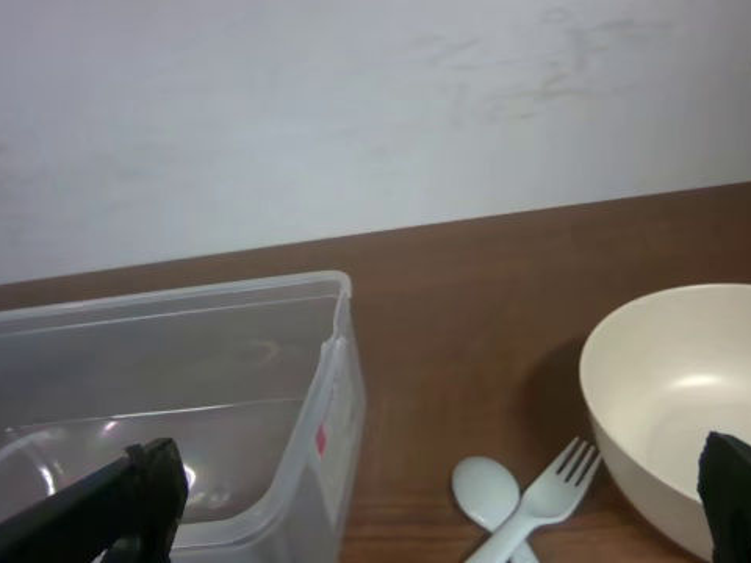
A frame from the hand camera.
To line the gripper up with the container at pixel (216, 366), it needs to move 0.156 metres to the left.
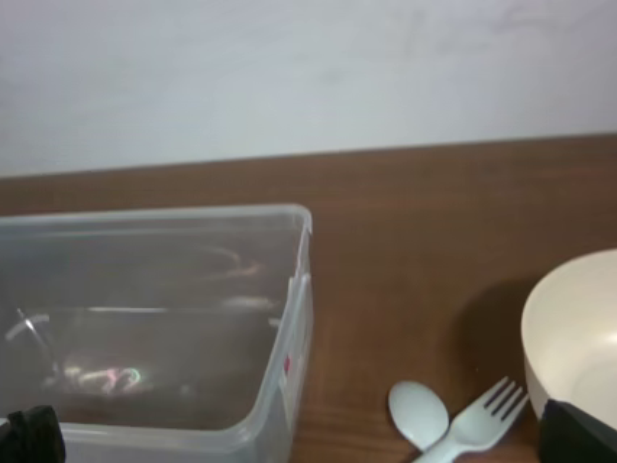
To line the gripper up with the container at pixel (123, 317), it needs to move 0.150 metres to the left.
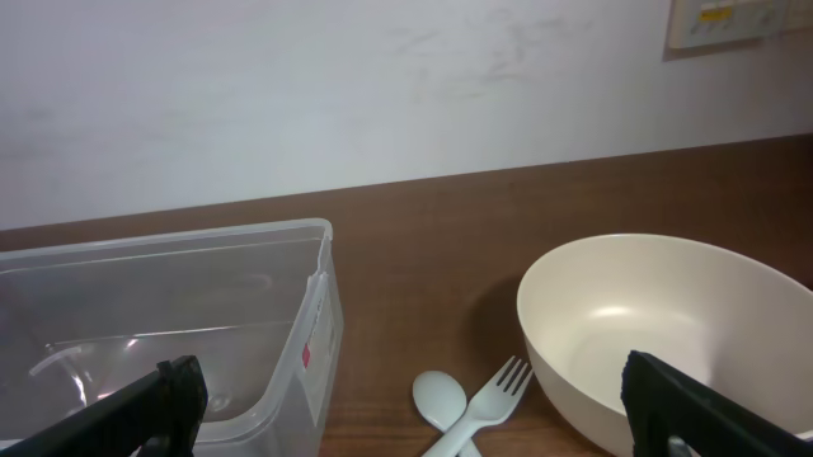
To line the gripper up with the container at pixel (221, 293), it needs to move 0.162 metres to the left.
